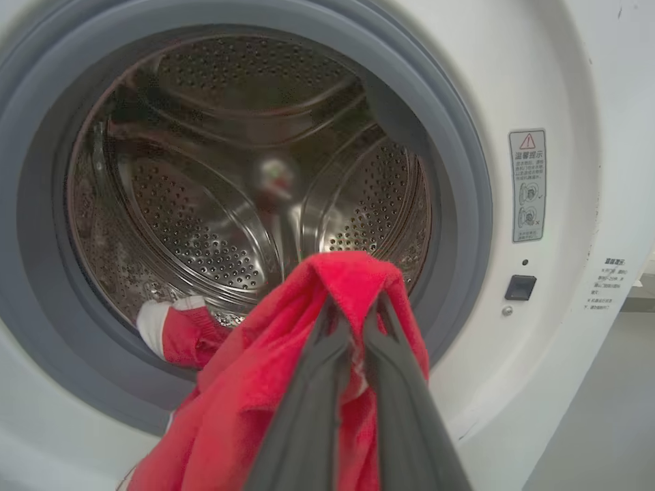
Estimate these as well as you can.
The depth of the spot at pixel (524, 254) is 0.240 meters.
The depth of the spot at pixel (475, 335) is 0.264 meters.
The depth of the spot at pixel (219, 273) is 0.605 meters.
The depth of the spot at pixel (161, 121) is 0.504 meters.
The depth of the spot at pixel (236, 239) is 0.580 meters.
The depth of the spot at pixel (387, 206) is 0.569 meters.
